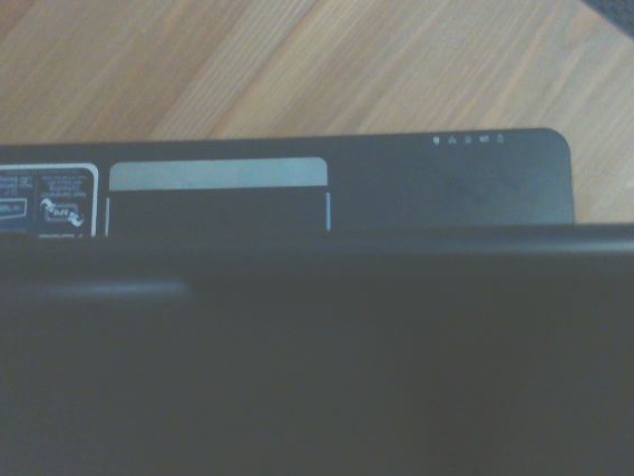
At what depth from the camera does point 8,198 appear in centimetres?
26.2

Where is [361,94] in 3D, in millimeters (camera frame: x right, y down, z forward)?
(17, -55, 259)

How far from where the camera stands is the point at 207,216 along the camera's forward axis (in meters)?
0.254

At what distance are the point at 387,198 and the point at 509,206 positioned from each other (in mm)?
45

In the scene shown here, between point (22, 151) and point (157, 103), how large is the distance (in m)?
0.056

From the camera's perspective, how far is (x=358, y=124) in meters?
0.258

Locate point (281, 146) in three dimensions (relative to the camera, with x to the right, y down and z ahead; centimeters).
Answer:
(-1.4, -3.5, 25.8)

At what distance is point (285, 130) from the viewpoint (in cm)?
25.9

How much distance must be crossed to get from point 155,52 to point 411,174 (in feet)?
0.361

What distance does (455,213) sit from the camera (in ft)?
0.815

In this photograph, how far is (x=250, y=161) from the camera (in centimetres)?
25.7

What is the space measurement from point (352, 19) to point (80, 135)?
0.114 metres

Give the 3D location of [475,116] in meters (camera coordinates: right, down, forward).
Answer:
(0.061, -0.047, 0.258)

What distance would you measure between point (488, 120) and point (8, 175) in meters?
0.186

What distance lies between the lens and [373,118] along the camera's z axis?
0.258 m

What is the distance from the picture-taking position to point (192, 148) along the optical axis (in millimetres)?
260

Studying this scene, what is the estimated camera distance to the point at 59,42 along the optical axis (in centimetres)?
26.7

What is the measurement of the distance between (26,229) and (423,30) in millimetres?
170
